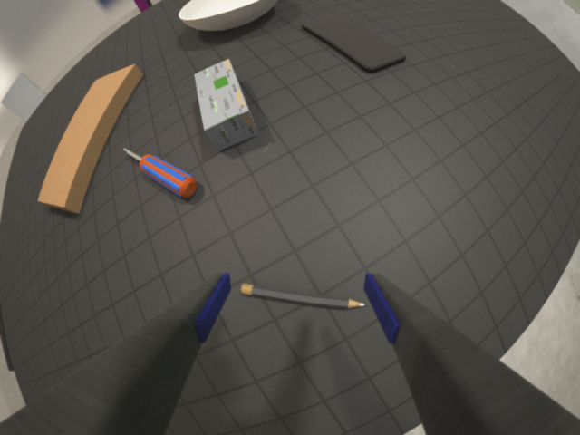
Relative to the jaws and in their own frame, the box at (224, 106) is 67 mm left, 103 mm up and 122 mm forward.
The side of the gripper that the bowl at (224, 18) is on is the left.
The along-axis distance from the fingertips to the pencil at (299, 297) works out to 63 mm.
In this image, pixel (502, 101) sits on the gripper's right.
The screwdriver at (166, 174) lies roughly 174 mm from the fingertips.
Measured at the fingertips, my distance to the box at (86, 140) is 353 mm.
